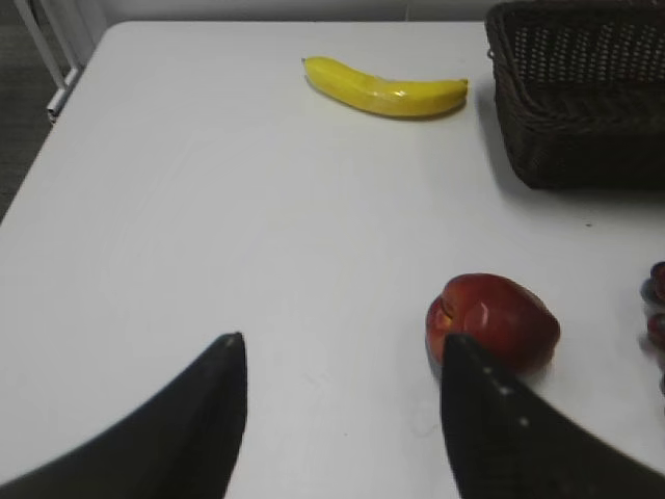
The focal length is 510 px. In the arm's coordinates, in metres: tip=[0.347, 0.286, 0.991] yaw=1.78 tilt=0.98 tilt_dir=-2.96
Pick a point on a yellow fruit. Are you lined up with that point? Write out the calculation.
Yellow fruit: at (389, 98)
Where the gripper would land if lowered straight down: below the image
Offset right in the image ≈ 0.060 m
Offset up in the image ≈ 0.377 m
Image right, in the arm's axes = (cos(yaw), sin(yaw)) = (cos(1.78), sin(1.78)) = (-0.208, 0.978)
Image up, in the arm's axes = (-sin(yaw), cos(yaw)) = (-0.978, -0.208)
Move = offset right · image right + offset up · image up = 0.060 · (-0.208, 0.978) + 0.377 · (-0.978, -0.208) = (-0.381, -0.020) m
Goal = tip + move = (0.347, 0.286) + (-0.381, -0.020) = (-0.034, 0.266) m
Distance to move = √((-0.381)² + (-0.020)²) = 0.382 m
Lined up (within 0.02 m)? 0.382 ≥ 0.02, so no
